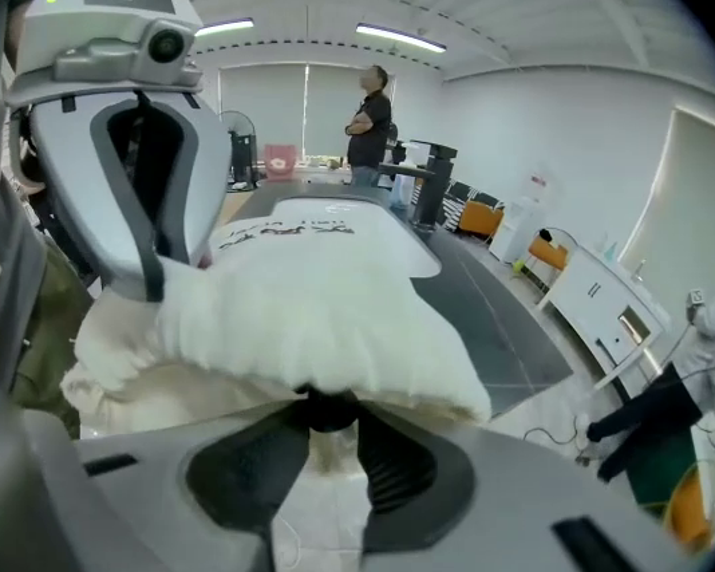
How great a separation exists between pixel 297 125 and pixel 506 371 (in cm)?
470.8

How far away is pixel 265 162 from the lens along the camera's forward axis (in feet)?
10.984

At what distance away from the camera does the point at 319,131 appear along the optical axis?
3.535 m

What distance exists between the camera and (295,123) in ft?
10.797

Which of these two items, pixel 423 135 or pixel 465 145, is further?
pixel 423 135

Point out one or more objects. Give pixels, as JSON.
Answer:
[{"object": "bag", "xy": [322, 306]}]

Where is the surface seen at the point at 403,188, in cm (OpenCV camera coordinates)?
(12.7, -26.4, 52.1)

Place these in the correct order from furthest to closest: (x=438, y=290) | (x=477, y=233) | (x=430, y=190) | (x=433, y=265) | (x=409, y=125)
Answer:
(x=409, y=125) > (x=477, y=233) > (x=430, y=190) > (x=433, y=265) > (x=438, y=290)

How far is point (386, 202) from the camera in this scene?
60.7 cm

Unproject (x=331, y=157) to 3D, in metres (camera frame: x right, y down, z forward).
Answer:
(-0.501, -2.748, 3.927)

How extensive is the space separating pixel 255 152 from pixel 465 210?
376.5 centimetres

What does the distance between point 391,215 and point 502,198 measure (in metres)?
3.111

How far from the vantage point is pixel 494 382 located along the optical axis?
0.537ft

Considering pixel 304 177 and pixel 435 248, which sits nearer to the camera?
pixel 435 248

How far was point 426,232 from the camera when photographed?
0.437m

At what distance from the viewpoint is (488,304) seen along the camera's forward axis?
0.262 meters

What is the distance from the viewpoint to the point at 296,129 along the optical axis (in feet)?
11.031

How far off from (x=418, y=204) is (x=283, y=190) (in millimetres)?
432
